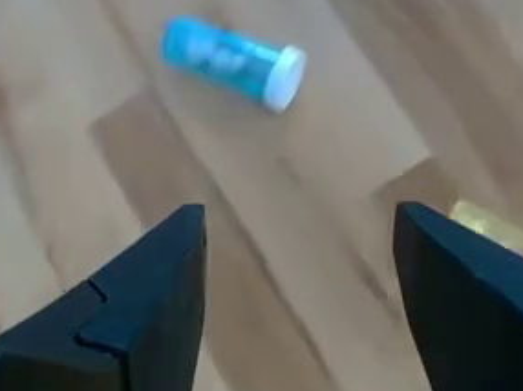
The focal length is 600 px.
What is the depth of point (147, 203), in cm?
28.3
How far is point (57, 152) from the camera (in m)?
0.297
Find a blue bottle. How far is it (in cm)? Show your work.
Location: (260, 68)
Edge pixels: (161, 44), (300, 83)
Size in the image = sqrt((300 - 161)**2 + (83 - 44)**2) = 144 px
Real size ~ 6.7 cm
Depth = focal length * real size / size in the image = 600 * 6.7 / 144 = 27.9 cm
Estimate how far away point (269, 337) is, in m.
0.263
